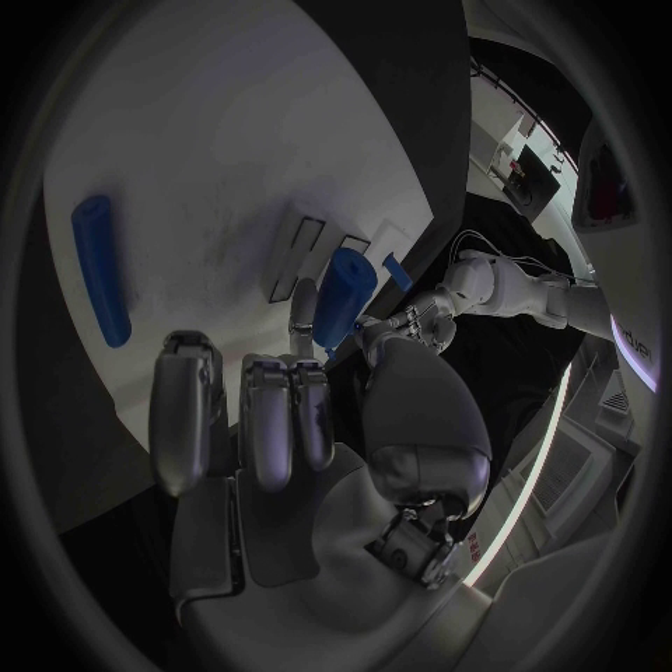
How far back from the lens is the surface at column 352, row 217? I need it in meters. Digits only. 0.136
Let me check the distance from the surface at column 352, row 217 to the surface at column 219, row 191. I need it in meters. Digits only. 0.101
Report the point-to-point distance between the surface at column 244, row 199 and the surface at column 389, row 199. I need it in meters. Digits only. 0.133
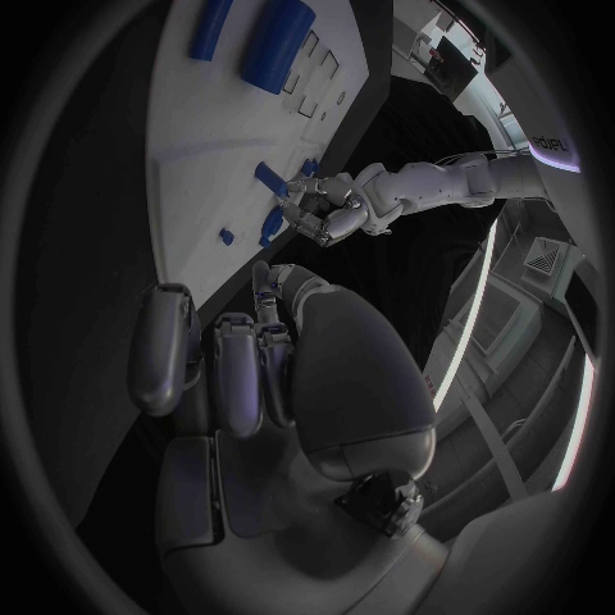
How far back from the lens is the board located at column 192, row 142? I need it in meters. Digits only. 0.086
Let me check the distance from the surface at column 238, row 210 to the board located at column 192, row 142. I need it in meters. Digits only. 0.103
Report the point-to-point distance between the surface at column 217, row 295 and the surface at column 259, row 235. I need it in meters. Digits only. 0.127
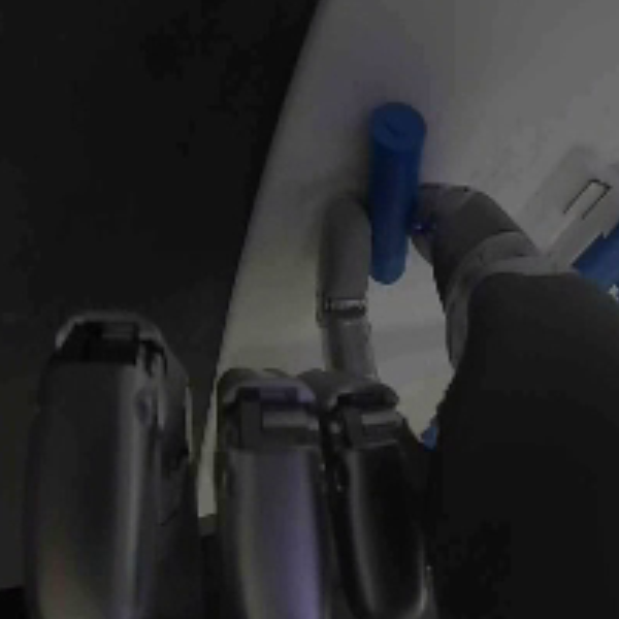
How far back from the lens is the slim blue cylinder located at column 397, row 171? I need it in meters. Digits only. 0.100
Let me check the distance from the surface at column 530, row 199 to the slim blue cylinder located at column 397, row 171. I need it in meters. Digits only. 0.081
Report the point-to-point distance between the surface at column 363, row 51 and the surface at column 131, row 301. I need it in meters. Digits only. 0.088
